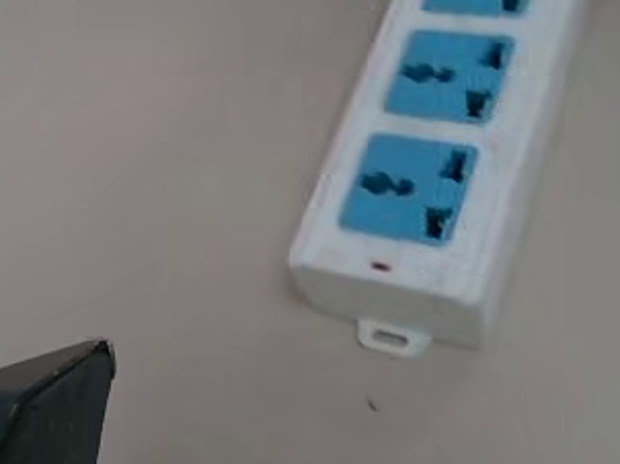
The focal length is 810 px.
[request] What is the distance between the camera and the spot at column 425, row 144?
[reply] 23.7 cm.
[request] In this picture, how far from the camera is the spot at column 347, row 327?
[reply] 24.7 cm.
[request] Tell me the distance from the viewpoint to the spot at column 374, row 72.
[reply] 25.7 cm.
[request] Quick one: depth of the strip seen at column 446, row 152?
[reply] 23.3 cm.
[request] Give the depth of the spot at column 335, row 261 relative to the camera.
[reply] 22.6 cm.
